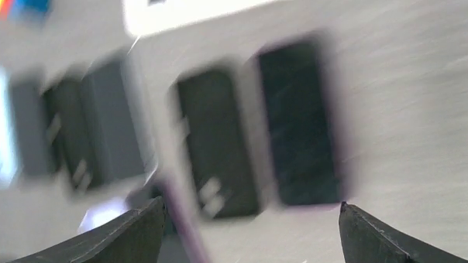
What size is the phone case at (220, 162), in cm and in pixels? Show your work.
Actual size ~ 14.6 cm
Edge pixels: (201, 73), (232, 217)
Size in pixels = sqrt((232 - 201)**2 + (217 - 73)**2) = 147 px
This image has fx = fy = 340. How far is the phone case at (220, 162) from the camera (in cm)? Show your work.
Distance from the camera = focal length * actual size / size in pixels = 340 * 14.6 / 147 = 33.8 cm
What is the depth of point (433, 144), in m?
0.251
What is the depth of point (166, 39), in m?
0.347
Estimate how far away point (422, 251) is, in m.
0.091
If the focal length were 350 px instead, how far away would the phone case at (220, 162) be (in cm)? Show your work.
Distance from the camera = focal length * actual size / size in pixels = 350 * 14.6 / 147 = 34.8 cm
